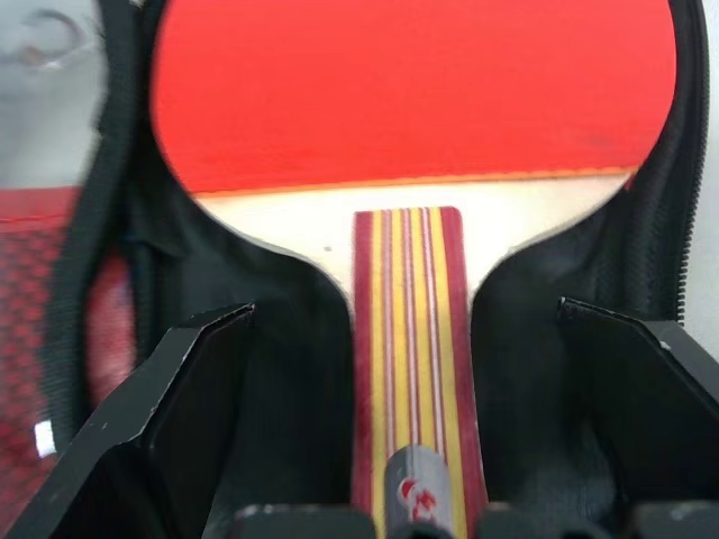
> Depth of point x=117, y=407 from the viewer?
2.4 in.
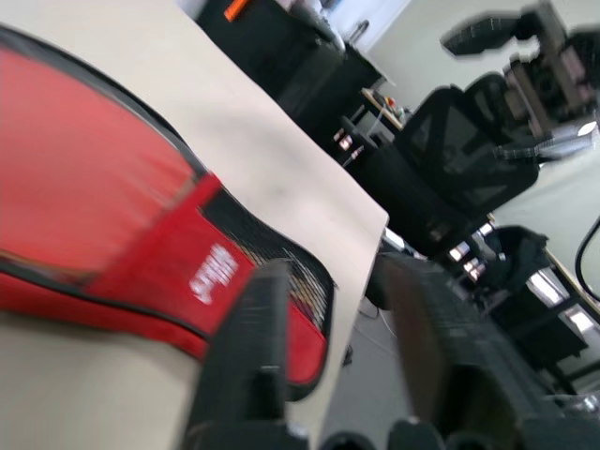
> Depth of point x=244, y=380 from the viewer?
2.5 in.
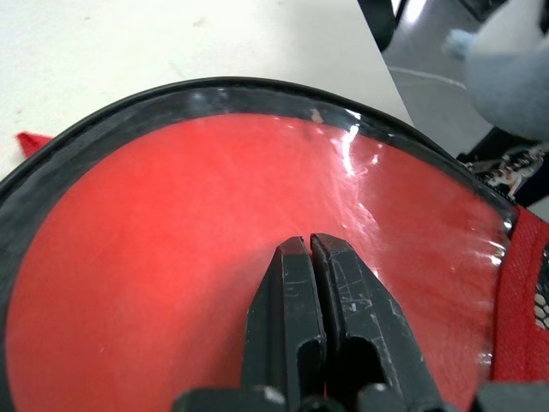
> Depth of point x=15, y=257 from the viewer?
3.6 in.
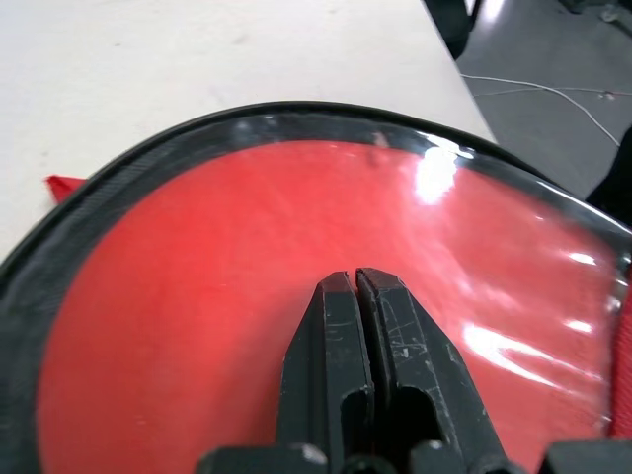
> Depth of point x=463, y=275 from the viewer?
4.9 in.
